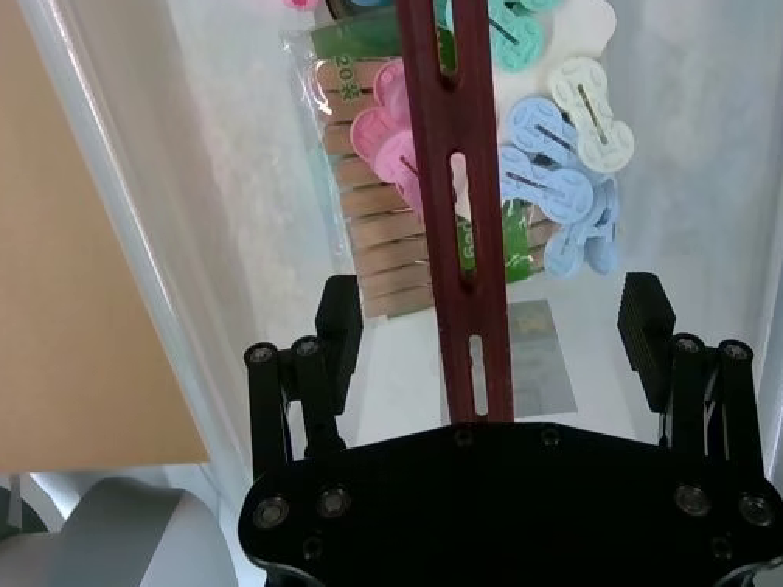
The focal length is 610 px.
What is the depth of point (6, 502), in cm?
57.3
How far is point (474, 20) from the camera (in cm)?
12.2
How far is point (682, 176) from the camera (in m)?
0.31
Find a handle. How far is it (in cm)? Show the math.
Position in the image: (440, 114)
Edge pixels: (415, 141), (496, 136)
Apparent size = sqrt((496 - 415)**2 + (141 - 136)**2) = 81 px
True size ~ 1.8 cm
Depth = focal length * true size / apparent size = 610 * 1.8 / 81 = 13.6 cm
